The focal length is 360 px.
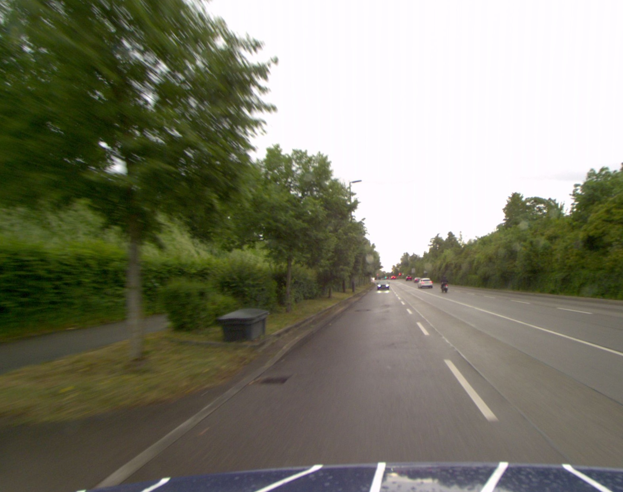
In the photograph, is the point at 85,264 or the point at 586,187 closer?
the point at 85,264

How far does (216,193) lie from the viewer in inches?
220

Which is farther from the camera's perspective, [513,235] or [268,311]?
[513,235]

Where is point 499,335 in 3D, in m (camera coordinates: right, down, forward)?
(5.21, 2.46, 8.99)

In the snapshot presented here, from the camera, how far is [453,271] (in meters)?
59.8

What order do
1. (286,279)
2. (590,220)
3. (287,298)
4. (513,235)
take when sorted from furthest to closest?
1. (513,235)
2. (590,220)
3. (286,279)
4. (287,298)

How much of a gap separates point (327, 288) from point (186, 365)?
61.7 feet

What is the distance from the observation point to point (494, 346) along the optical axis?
7.72m

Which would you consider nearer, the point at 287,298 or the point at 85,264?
the point at 85,264

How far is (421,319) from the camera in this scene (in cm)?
1370

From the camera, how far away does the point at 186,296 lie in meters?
8.69

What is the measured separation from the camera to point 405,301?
25.0m

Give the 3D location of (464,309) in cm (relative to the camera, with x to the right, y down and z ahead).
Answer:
(769, 316, 1675)

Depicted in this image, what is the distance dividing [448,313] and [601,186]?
15.8 metres

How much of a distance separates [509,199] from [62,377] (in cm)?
8088

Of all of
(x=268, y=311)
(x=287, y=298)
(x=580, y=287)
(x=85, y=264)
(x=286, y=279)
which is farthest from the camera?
(x=580, y=287)

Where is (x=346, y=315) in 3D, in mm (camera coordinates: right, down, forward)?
(1773, 3283, 16865)

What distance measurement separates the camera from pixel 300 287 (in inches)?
709

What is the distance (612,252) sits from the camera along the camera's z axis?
16.2 meters

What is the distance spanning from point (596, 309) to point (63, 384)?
686 inches

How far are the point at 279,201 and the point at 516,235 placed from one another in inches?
1110

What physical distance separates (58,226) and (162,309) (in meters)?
9.17

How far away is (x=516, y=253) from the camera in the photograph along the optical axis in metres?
31.0
